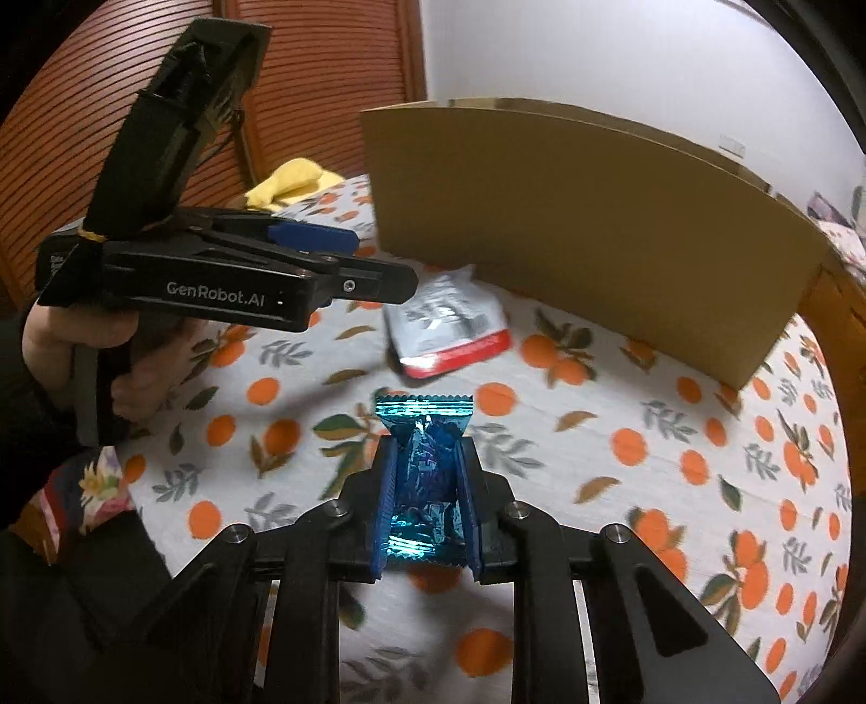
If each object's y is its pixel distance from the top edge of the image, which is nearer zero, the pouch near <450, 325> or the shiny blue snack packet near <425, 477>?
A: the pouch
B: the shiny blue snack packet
A
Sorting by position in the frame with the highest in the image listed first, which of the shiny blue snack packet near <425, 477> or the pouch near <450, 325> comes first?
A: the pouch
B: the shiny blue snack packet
A
